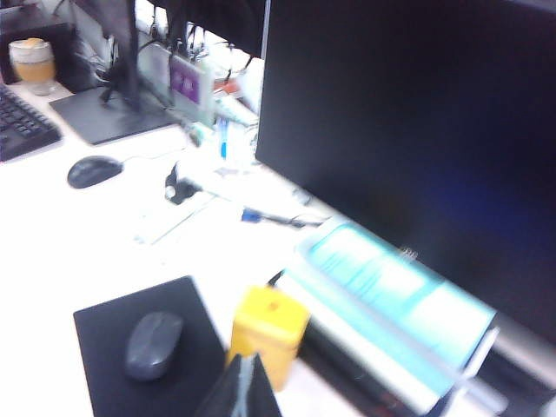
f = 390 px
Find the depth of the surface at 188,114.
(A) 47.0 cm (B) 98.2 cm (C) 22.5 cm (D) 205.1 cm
B
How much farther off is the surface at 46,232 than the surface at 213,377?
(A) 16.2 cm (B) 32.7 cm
A
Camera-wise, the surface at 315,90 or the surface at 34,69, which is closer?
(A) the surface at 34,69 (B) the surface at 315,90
B
